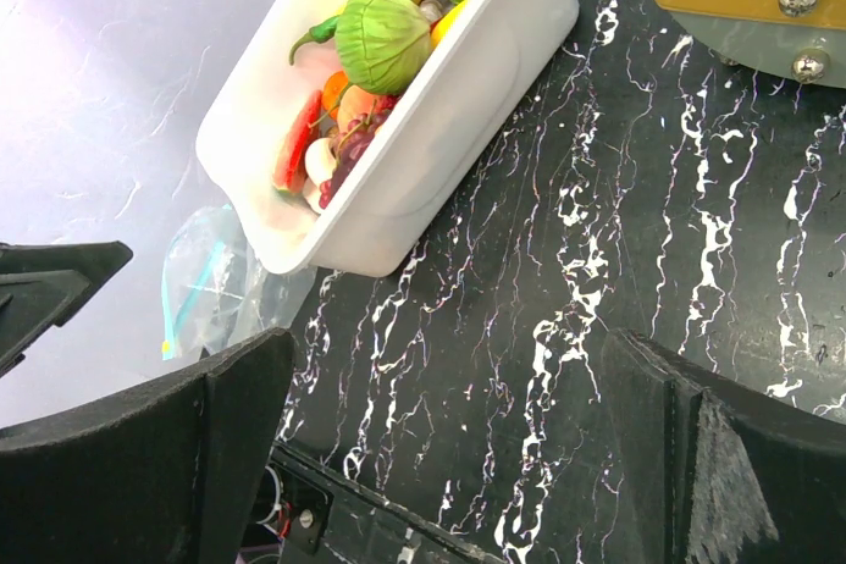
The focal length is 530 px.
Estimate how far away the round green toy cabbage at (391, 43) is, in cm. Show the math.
Actual size ≈ 9.1 cm
Opposite edges: (336, 43), (430, 43)
Size in pixels = 430 − 336 = 94 px
Depth = focal length × actual size ÷ size in pixels = 530 × 9.1 ÷ 94 = 51.3 cm
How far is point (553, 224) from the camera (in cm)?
51.2
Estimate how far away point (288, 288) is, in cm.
72.1
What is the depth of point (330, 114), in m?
0.670
